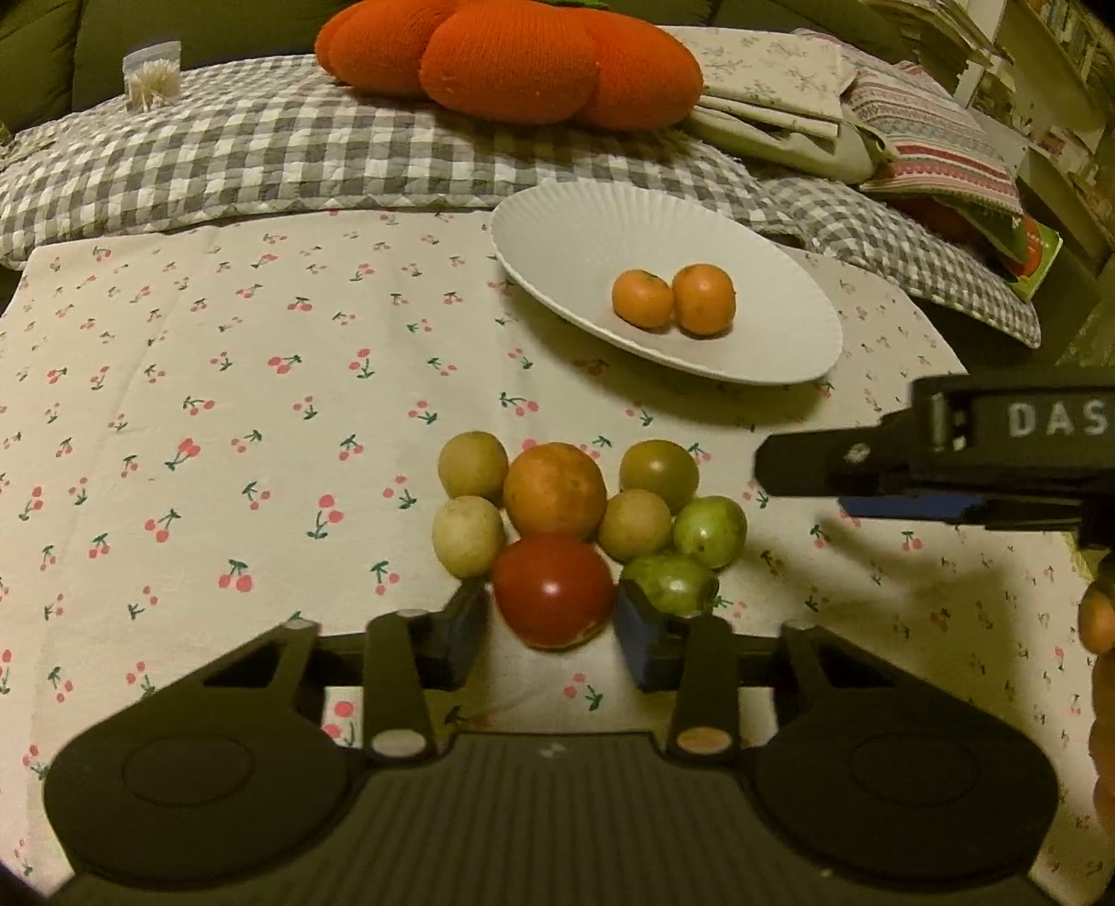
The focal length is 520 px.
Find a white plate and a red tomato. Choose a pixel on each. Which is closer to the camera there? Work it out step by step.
White plate: at (563, 240), depth: about 30.0 cm
Red tomato: at (551, 583), depth: about 14.3 cm
Compare the depths: 14.3 < 30.0
Closer to the camera: red tomato
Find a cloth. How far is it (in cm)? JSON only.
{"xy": [242, 401], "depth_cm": 20.5}
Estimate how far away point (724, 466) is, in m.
0.233
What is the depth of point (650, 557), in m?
0.174
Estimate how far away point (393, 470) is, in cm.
19.6
